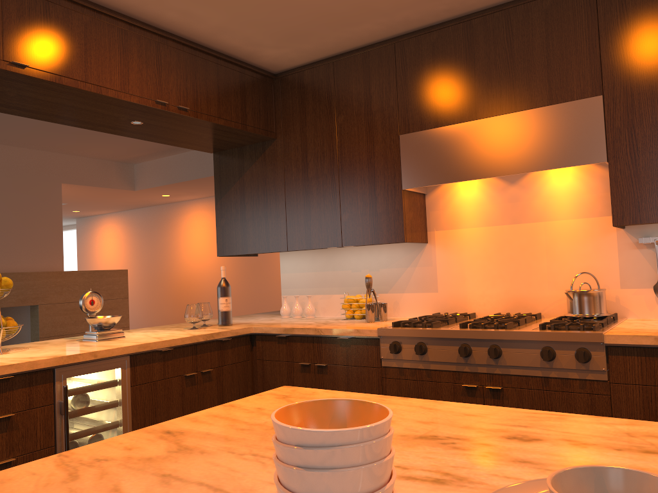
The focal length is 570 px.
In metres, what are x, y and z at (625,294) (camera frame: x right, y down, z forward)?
(1.51, 0.24, 2.89)

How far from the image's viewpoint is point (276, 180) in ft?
12.6

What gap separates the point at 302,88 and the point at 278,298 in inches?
214

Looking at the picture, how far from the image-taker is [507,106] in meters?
2.94

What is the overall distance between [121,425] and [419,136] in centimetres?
217

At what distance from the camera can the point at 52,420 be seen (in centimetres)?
244

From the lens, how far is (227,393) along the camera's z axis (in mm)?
3282

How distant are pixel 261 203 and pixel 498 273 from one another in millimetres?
1627

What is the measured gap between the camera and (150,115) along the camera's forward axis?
3155mm

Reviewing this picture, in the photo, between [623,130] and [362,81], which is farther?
[362,81]

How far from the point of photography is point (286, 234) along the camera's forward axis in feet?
12.4

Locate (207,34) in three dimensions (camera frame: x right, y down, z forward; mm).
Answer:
(-683, -1194, 3214)

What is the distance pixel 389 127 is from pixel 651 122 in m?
1.35

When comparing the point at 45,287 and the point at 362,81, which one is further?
the point at 45,287

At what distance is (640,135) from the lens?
259cm

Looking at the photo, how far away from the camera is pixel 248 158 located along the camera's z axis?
3.98 m

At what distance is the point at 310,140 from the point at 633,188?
190 centimetres

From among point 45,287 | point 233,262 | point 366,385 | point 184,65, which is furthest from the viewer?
point 233,262

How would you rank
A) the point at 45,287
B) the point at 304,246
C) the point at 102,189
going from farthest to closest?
the point at 102,189, the point at 45,287, the point at 304,246

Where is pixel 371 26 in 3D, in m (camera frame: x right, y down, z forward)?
(0.24, -1.24, 3.21)

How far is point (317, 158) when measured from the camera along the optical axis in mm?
3636

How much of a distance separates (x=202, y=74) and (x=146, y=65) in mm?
390

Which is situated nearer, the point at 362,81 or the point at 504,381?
the point at 504,381
